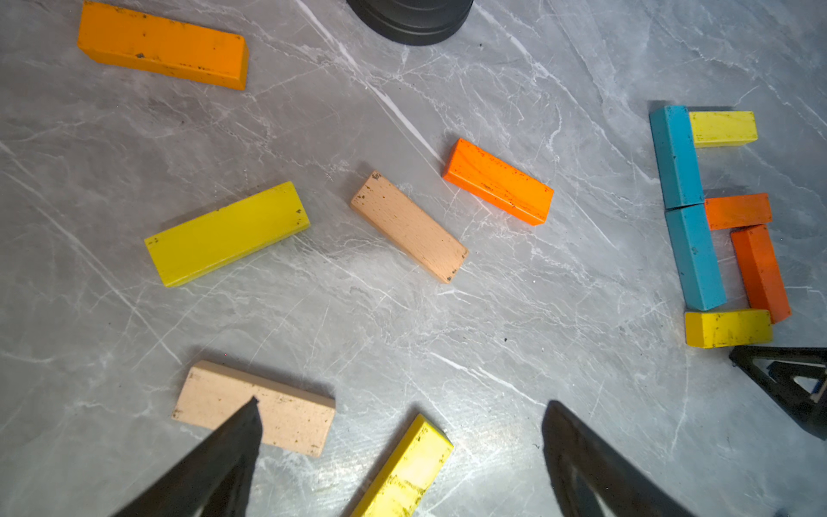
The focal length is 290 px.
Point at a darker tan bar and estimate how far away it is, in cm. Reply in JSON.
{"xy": [410, 227], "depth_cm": 20.5}
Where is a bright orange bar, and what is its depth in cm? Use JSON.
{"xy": [498, 182], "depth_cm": 22.5}
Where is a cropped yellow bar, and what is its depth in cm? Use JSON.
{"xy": [403, 466], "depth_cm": 19.2}
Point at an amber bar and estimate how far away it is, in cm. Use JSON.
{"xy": [162, 44], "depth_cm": 17.9}
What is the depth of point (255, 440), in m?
0.09
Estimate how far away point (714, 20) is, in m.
0.32
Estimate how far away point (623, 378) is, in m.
0.26
